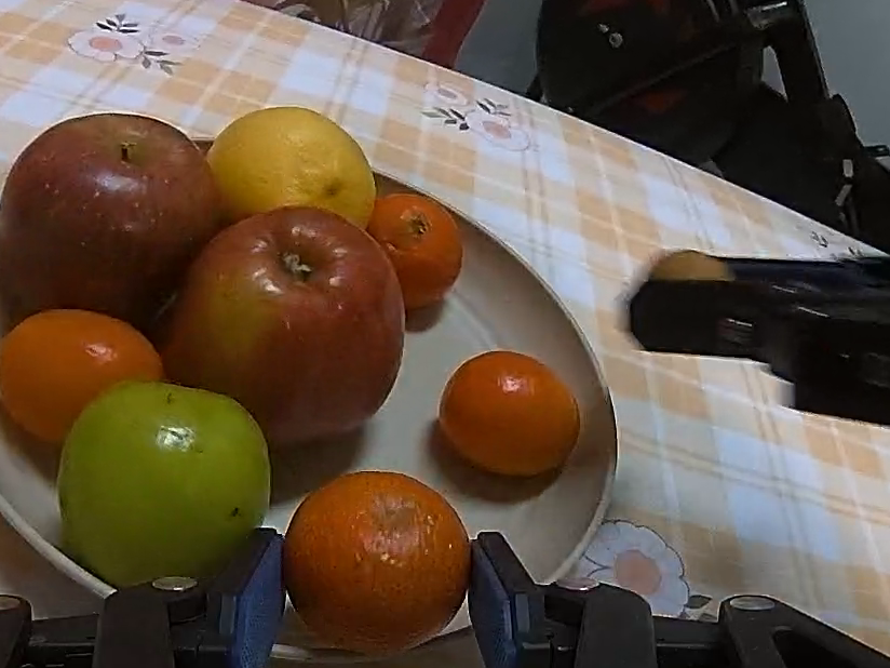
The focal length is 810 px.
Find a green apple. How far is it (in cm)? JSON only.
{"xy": [163, 472], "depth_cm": 15.5}
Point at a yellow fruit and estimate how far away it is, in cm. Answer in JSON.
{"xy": [271, 160], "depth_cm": 23.4}
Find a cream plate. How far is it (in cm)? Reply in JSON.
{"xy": [499, 306], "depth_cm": 28.6}
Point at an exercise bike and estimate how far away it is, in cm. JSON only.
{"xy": [661, 23], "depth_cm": 128.2}
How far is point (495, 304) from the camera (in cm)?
28.7
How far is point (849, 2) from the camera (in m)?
1.247
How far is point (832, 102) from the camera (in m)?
0.958
